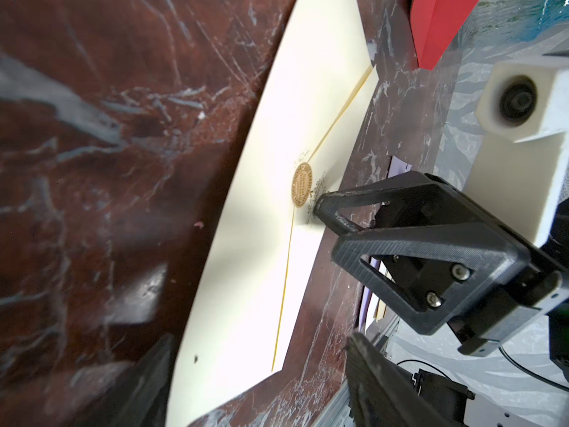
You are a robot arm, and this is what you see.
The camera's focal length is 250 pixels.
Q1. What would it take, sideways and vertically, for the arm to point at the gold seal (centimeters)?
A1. Right 2.5 cm; up 3.8 cm.

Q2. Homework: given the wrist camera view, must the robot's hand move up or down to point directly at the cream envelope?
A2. Up.

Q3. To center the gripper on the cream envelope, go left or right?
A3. Right.

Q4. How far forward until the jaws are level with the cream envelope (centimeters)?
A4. 9.4 cm.

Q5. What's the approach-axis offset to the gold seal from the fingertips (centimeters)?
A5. 7.6 cm.

